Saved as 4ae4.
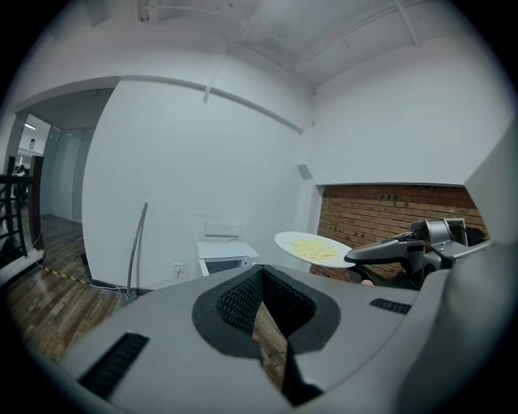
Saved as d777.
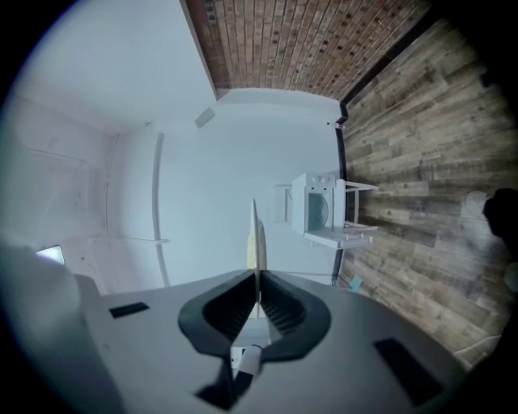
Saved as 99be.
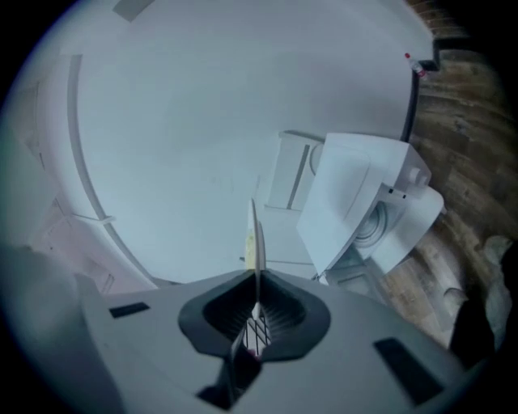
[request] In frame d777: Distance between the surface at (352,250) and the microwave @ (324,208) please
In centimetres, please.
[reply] 68.5
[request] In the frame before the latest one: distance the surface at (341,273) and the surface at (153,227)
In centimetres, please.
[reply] 219.3
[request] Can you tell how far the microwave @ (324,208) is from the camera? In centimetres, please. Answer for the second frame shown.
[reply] 90.3
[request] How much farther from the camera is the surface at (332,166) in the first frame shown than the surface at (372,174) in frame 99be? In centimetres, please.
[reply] 103.2
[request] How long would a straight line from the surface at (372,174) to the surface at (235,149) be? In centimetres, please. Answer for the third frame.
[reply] 45.1
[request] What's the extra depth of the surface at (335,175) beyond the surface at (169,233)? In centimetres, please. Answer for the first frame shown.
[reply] 32.8
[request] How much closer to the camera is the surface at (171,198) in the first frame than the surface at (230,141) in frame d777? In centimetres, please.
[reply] 22.9
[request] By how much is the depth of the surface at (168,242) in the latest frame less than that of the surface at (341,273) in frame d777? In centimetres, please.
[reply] 45.3
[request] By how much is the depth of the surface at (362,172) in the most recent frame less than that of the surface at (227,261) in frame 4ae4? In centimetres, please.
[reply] 74.1
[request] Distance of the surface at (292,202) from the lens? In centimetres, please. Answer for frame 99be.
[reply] 57.5
